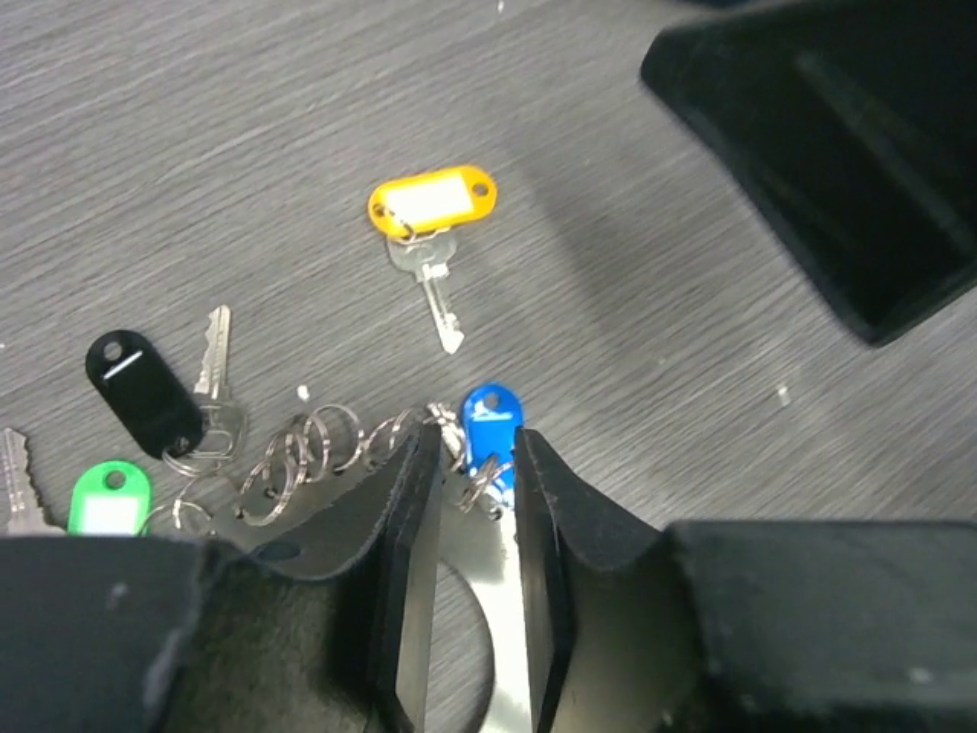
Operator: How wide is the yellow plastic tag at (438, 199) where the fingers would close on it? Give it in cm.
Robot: That'd be about 2.2 cm.
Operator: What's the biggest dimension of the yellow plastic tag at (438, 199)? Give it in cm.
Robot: I'd put the yellow plastic tag at (438, 199) at 4.8 cm.
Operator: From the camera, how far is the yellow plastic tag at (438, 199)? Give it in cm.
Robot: Approximately 21.9 cm.
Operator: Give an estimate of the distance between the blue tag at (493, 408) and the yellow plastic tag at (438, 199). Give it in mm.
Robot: Looks like 79 mm.
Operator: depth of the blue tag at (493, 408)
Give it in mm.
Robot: It's 215 mm away.
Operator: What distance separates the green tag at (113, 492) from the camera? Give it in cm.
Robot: 18.9 cm, roughly.
